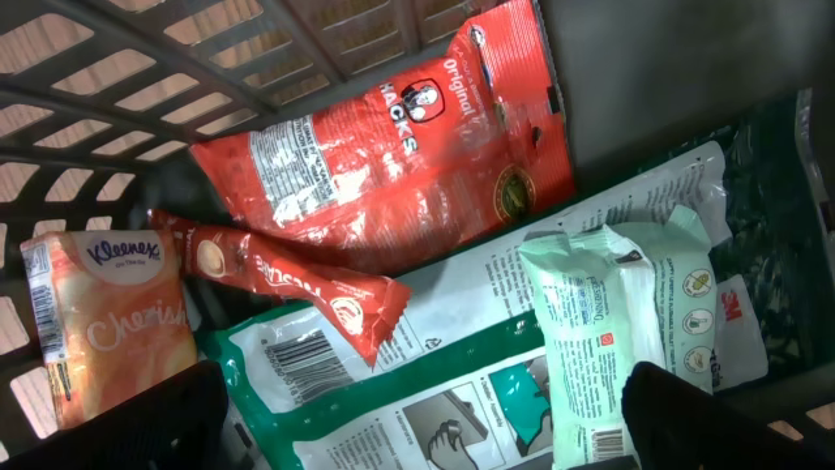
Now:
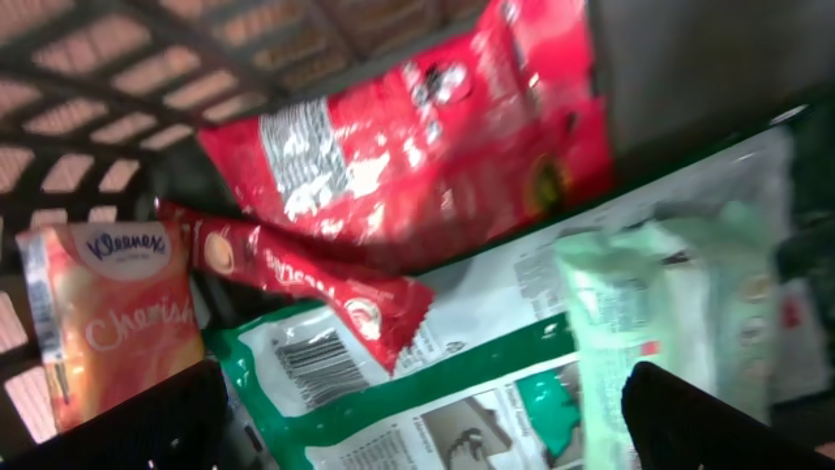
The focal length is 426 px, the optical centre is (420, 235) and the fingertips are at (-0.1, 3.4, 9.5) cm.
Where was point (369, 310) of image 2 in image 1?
[352, 308]
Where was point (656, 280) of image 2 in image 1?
[612, 277]
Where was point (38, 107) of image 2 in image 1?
[45, 127]
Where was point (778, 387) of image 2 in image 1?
[721, 373]
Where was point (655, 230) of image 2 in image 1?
[611, 233]
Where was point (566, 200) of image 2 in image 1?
[532, 207]
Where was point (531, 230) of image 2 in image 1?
[499, 234]
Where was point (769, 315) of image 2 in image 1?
[711, 307]
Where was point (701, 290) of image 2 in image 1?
[651, 286]
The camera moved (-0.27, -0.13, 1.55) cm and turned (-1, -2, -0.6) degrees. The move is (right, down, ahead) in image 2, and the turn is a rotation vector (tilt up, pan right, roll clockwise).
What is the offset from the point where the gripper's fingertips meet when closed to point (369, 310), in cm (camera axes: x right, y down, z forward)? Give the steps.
In image 1: (352, 308)
Lens distortion: small
With the camera's turn undone = (352, 308) rotated by (1, 2, 0.6) degrees = (367, 299)
Shift in y = 299 - 310 = -11 px
Pixels from centre = 299 - 235 = 64 px
Depth = (focal length * move down - pixels from centre * move ahead) / shift = (426 * (-0.13) - 64 * 1.55) / (-11) = (-55.38 - 99.2) / (-11) = -154.58 / (-11) = 14.1 cm
Right of the camera = (x - centre x) * depth / focal length = (369 - 420) * 14.1 / 426 = -1.7 cm
Down from the camera = (y - centre y) * depth / focal length = (310 - 235) * 14.1 / 426 = 2.5 cm
Offset = (right, down, depth) - fingertips = (-1.7, 2.5, 14.1) - (-0.1, 3.4, 9.5) = (-1.6, -0.9, 4.6) cm
Between the fingers? no
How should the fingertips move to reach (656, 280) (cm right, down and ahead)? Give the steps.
In image 1: (612, 277)
Lens distortion: small
With the camera's turn undone = (612, 277) rotated by (1, 2, 0.6) degrees = (629, 272)
Shift in x = 629 - 656 = -27 px
Pixels from centre = 629 - 420 = 209 px
Depth = (focal length * move right - pixels from centre * move ahead) / shift = (426 * (-0.27) - 209 * 1.55) / (-27) = (-115.02 - 323.95) / (-27) = -438.97 / (-27) = 16.3 cm
Right of the camera = (x - centre x) * depth / focal length = (656 - 420) * 16.3 / 426 = 9.0 cm
Down from the camera = (y - centre y) * depth / focal length = (280 - 235) * 16.3 / 426 = 1.7 cm
Offset = (right, down, depth) - fingertips = (9.0, 1.7, 16.3) - (-0.1, 3.4, 9.5) = (9.1, -1.7, 6.8) cm
Between the fingers? no
